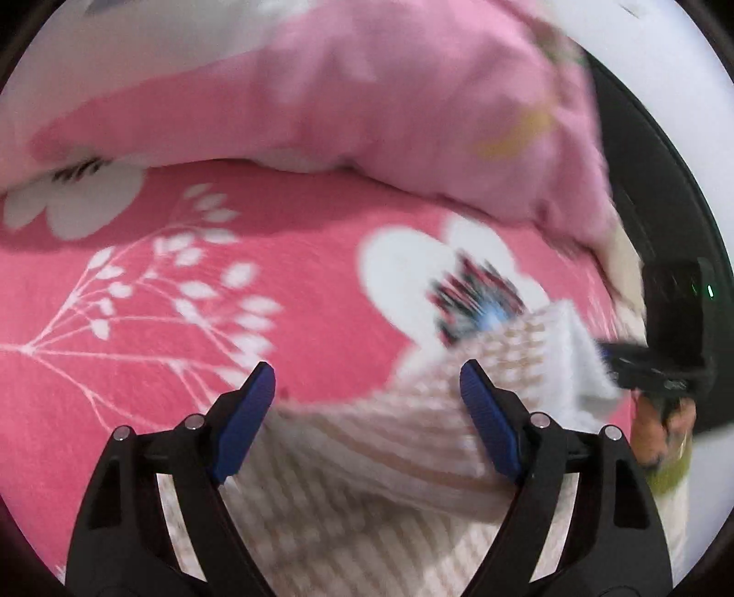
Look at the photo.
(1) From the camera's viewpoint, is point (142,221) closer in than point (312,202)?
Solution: yep
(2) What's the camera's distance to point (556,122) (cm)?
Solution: 21.3 centimetres
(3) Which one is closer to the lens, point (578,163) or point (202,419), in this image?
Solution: point (202,419)
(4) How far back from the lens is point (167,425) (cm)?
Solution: 11.1 centimetres
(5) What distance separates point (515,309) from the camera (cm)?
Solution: 26.8 centimetres
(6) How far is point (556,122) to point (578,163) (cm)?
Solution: 6.2 centimetres
